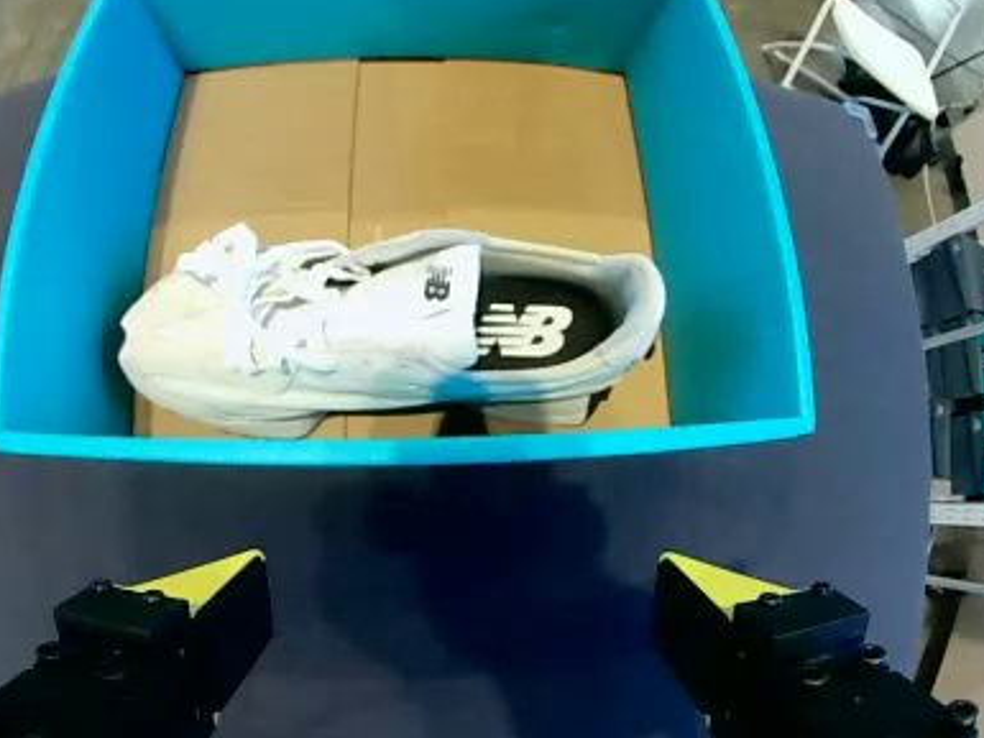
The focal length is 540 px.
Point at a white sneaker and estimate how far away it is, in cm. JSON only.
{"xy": [379, 333], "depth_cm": 21.8}
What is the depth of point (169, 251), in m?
0.32
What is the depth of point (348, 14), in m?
0.31
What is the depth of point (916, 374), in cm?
38.2
